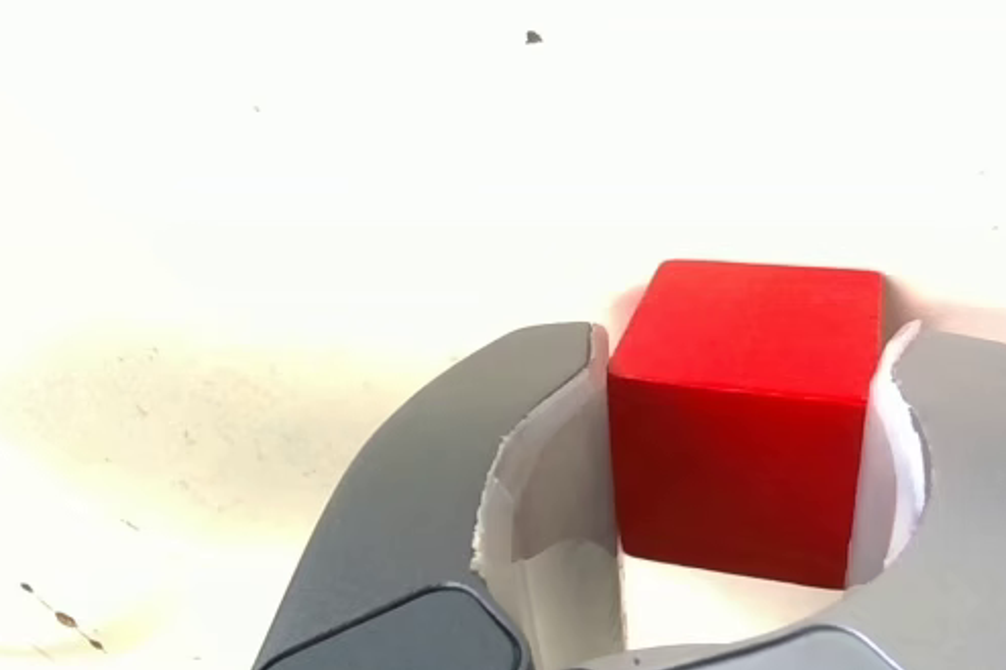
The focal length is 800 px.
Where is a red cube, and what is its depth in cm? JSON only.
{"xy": [742, 365], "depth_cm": 11.6}
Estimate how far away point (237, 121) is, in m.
0.16
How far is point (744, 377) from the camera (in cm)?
11.2
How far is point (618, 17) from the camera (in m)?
0.13
